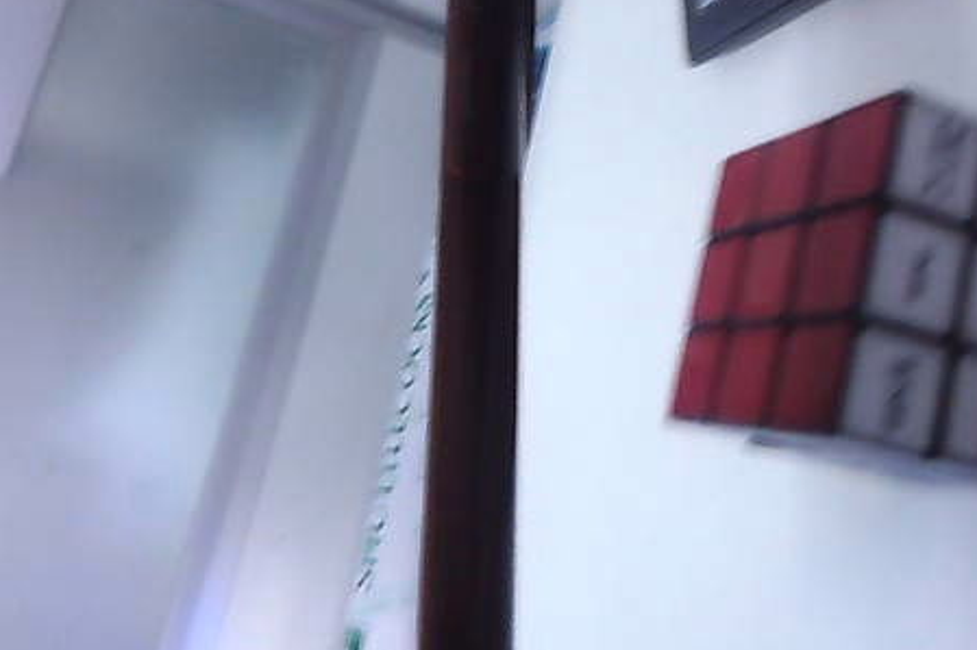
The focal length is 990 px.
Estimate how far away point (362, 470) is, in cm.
70.4
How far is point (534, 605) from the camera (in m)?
0.383
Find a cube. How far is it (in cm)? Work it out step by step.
Pixel: (917, 279)
Edge pixels: (894, 456), (959, 114)
Span in the image = sqrt((959 - 894)^2 + (456 - 114)^2) = 348 px
Physical span: about 5.6 cm
Distance from the camera = focal length * physical span / span in the image = 990 * 5.6 / 348 = 15.9 cm
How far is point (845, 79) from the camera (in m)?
0.281
